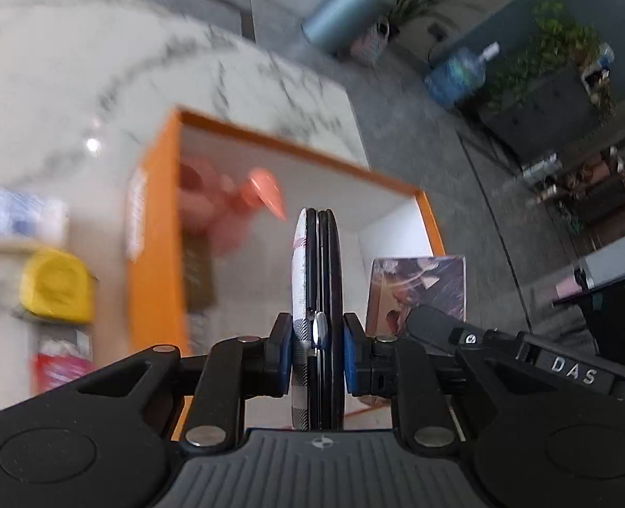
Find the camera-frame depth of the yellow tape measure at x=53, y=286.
217 millimetres.
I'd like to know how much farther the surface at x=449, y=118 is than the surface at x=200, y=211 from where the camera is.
2150 millimetres.
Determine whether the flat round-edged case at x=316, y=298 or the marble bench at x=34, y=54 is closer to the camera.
The flat round-edged case.
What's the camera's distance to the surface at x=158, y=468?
52 millimetres.
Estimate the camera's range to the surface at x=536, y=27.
1994 millimetres.
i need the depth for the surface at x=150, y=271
211 millimetres.
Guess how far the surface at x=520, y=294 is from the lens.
1995 millimetres.
